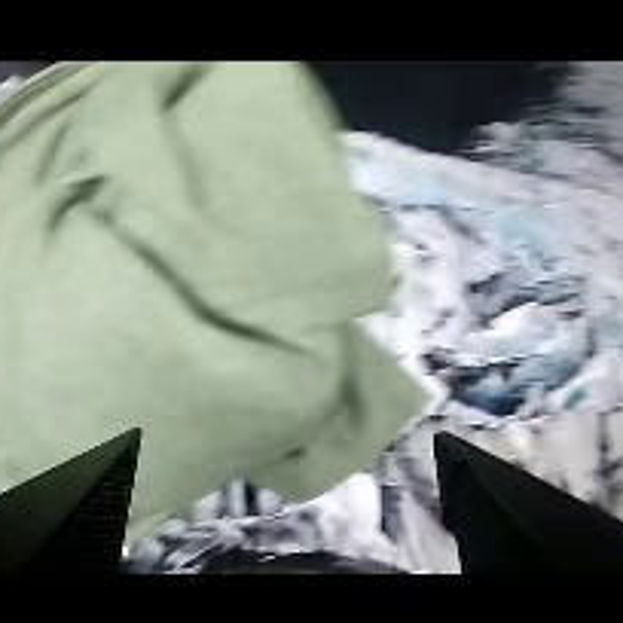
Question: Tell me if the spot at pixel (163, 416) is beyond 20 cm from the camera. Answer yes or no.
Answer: yes

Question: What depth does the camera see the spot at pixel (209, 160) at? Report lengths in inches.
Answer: 16 in, roughly.

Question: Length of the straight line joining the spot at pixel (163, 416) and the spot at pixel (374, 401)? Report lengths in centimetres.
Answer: Just about 11 cm.

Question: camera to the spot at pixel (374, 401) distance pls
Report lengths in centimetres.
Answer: Its depth is about 40 cm.

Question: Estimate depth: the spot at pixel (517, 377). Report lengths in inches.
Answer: That's 16 in.

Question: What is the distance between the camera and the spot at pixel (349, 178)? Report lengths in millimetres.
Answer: Looks like 415 mm.

